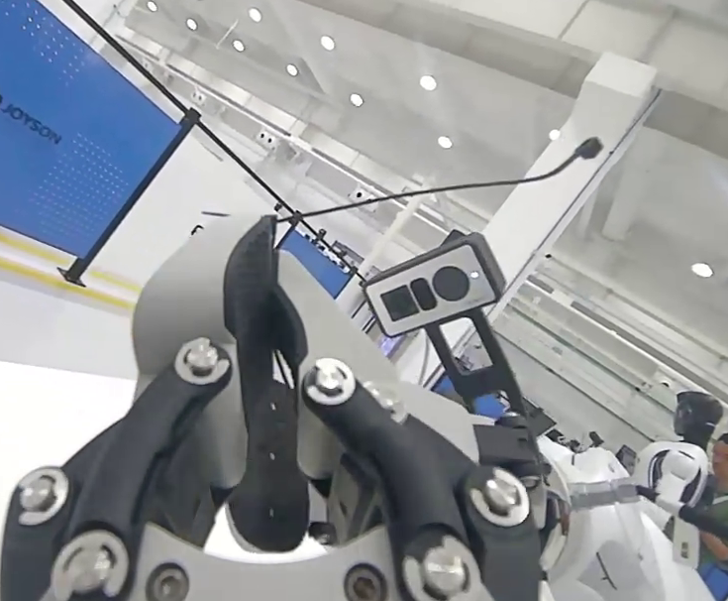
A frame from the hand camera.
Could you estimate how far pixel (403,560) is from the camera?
Approximately 6.4 cm.

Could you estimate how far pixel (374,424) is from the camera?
Approximately 8.4 cm.

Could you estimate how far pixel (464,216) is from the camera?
Approximately 606.9 cm.

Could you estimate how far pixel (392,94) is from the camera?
Approximately 597.0 cm.

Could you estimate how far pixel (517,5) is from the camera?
Approximately 466.5 cm.

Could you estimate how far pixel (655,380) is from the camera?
Approximately 651.2 cm.

